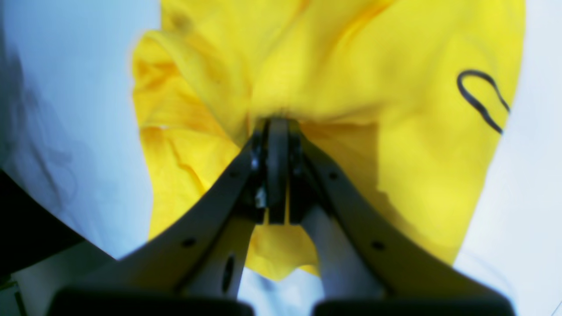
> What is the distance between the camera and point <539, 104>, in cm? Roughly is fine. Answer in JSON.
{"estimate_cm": 13}
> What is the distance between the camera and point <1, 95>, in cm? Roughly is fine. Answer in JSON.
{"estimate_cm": 32}
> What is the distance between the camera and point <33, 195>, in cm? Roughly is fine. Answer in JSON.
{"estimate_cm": 34}
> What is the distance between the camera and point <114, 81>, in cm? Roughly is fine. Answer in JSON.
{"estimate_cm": 24}
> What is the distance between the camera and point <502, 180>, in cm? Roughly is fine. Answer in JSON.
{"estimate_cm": 14}
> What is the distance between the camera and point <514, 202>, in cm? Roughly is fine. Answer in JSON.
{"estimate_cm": 14}
